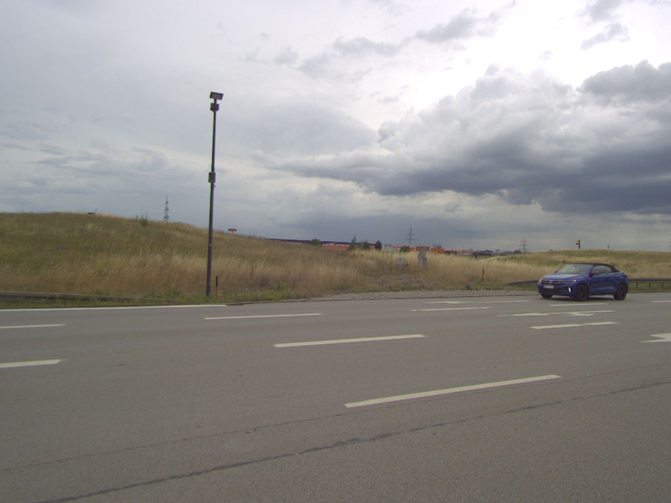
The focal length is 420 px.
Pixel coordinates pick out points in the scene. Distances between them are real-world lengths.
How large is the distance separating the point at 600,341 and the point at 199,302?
416 inches

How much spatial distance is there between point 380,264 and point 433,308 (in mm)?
15278

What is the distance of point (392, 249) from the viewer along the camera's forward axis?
1333 inches

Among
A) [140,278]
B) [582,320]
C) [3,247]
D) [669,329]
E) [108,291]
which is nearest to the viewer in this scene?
[669,329]

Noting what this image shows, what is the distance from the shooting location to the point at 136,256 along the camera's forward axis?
19.2m

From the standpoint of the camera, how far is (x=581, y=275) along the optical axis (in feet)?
57.2

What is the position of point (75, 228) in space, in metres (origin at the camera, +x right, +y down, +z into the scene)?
(-17.37, -1.48, 28.37)

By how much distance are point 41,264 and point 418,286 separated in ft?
55.7

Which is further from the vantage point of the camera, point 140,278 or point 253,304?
point 140,278

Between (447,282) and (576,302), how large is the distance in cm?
791

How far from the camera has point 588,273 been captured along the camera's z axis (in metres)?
17.5

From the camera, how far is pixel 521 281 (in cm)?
2346

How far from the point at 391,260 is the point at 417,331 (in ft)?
76.8

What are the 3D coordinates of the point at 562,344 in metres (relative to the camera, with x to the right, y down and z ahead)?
(3.99, 1.58, 7.37)

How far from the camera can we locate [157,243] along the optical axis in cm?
2730

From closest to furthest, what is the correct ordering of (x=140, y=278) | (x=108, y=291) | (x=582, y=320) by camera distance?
(x=582, y=320), (x=108, y=291), (x=140, y=278)

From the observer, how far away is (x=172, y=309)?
1128cm

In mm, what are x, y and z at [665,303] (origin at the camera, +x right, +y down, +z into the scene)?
(11951, 1797, 15120)

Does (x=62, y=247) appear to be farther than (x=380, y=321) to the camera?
Yes

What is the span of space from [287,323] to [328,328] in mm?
1012

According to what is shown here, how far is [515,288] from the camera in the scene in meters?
20.4

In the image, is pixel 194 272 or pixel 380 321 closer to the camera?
pixel 380 321

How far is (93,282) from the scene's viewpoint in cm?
1595
